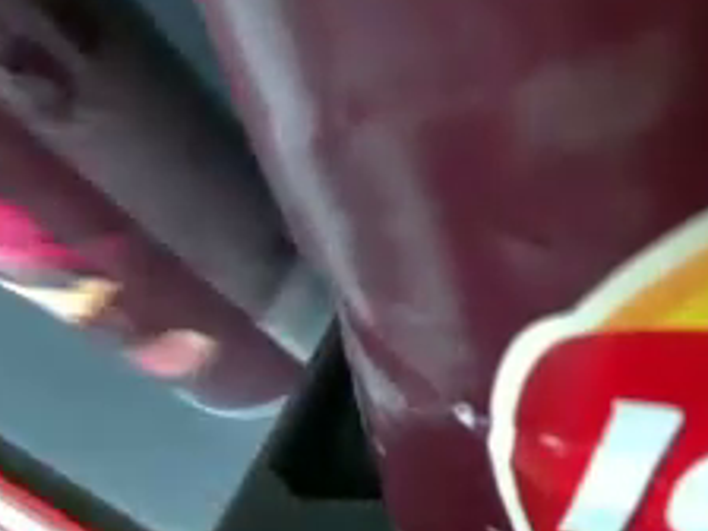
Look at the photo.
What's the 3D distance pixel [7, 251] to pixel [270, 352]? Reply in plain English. About 0.082 m, straight-line.
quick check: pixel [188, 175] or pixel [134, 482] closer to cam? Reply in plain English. Should be pixel [188, 175].
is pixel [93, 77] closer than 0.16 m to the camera No.
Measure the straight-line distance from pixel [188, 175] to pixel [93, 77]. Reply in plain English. Best guess: 0.036 m.
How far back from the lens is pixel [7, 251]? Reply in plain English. About 0.225 m.
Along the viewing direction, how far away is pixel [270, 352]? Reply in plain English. About 0.287 m.
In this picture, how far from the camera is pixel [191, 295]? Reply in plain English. 0.255 m from the camera.
